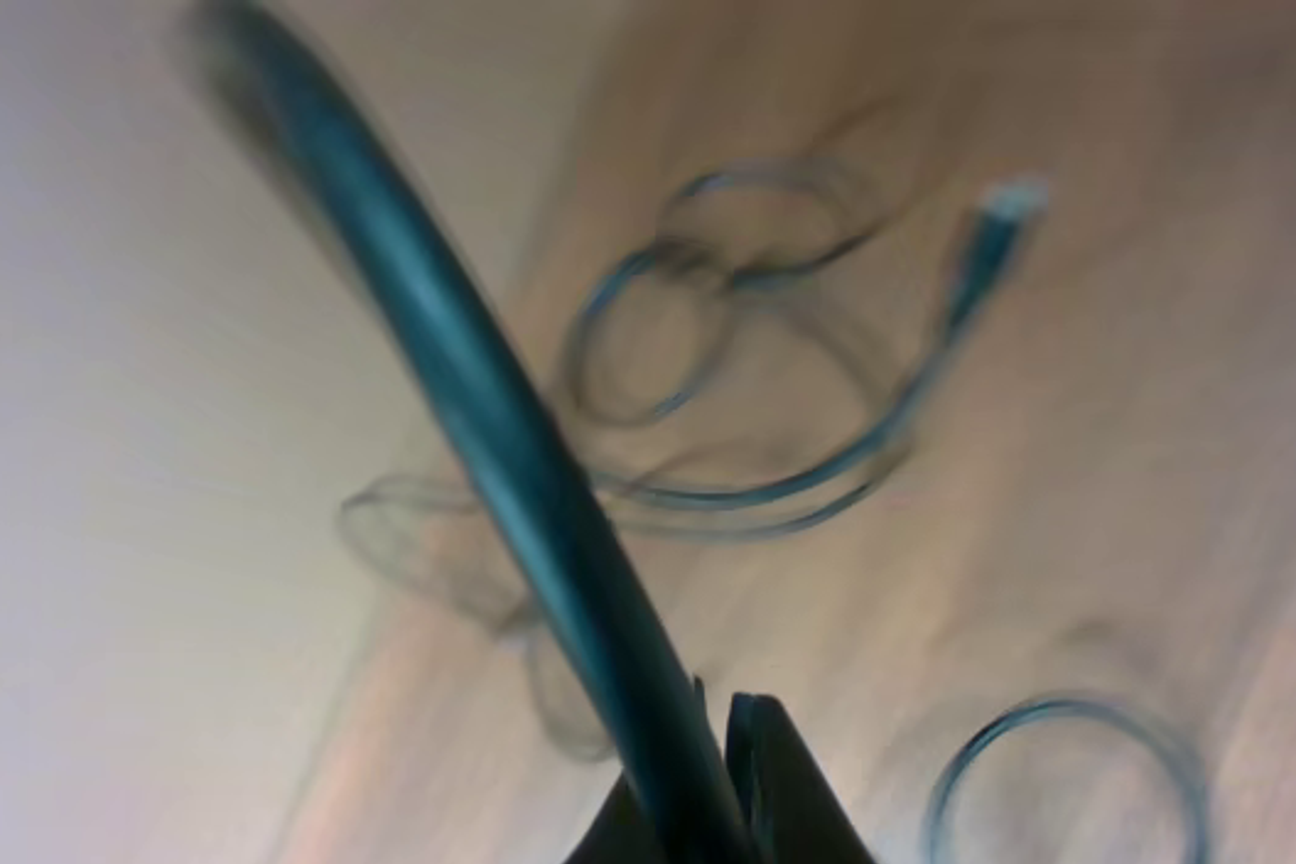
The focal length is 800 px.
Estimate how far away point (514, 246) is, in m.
0.568
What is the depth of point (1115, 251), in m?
0.365
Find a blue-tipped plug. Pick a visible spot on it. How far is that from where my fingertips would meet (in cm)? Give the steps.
Where the fingertips would meet: pixel (724, 732), depth ≈ 9.5 cm
Blue-tipped plug: pixel (1014, 204), depth ≈ 39.8 cm
Ahead = object depth − fingertip depth = 39.8 − 9.5 = 30.3 cm
Right of the fingertips ≈ 14.5 cm
Down from the fingertips ≈ -15.3 cm
Total distance = √(ahead² + right² + down²) = √(30.3² + 14.5² + (-15.3)²) = 36.9 cm
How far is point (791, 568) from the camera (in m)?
0.423
